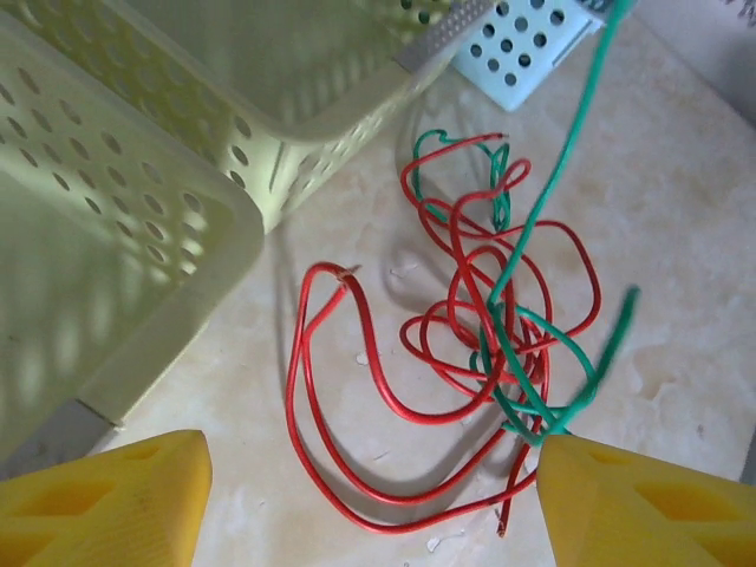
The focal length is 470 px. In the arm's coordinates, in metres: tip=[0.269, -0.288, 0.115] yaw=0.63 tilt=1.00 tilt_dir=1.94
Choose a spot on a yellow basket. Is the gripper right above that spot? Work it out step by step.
Yellow basket: pixel (274, 88)
Going straight down, the gripper lands at: (278, 493)
Offset right in the image ≈ -0.025 m
Offset up in the image ≈ 0.204 m
Image right, in the arm's axes = (cos(yaw), sin(yaw)) = (cos(0.63), sin(0.63)) = (0.808, 0.589)
Image up, in the arm's axes = (-sin(yaw), cos(yaw)) = (-0.589, 0.808)
Move = offset right × image right + offset up × image up = -0.025 × (0.808, 0.589) + 0.204 × (-0.589, 0.808) = (-0.140, 0.150) m
New position = tip + move = (0.269, -0.288) + (-0.140, 0.150) = (0.129, -0.138) m
Distance to move = √((-0.140)² + 0.150²) = 0.205 m
Lined up (within 0.02 m)? 0.205 ≥ 0.02, so no
